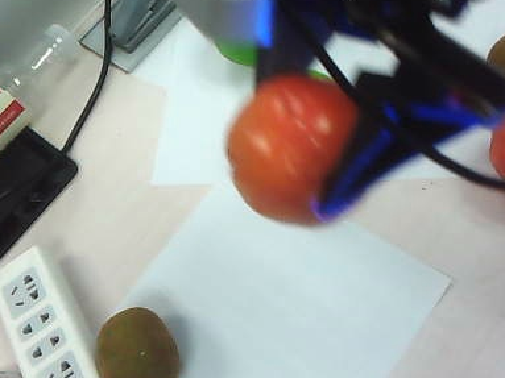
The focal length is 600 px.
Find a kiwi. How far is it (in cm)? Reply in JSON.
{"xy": [137, 356], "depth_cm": 43.6}
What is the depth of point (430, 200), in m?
0.480
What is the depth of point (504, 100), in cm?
21.5
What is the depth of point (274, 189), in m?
0.281
